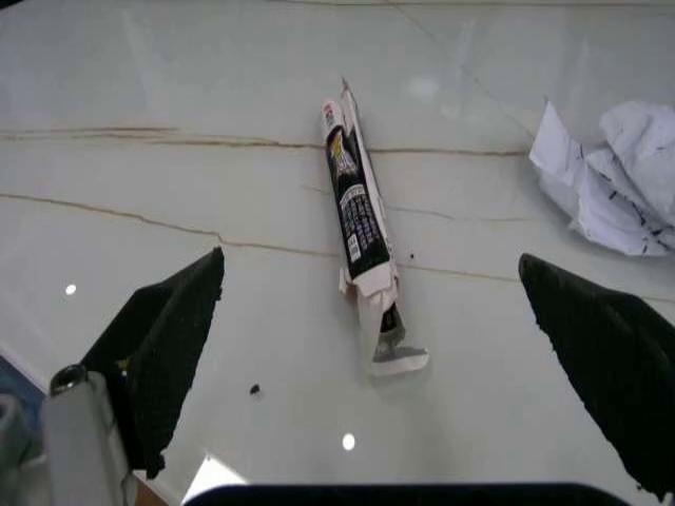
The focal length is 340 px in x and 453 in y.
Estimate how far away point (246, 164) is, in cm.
29.0
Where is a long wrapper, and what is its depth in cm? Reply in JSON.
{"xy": [369, 273], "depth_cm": 17.9}
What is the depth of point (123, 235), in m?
0.251
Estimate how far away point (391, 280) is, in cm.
17.6
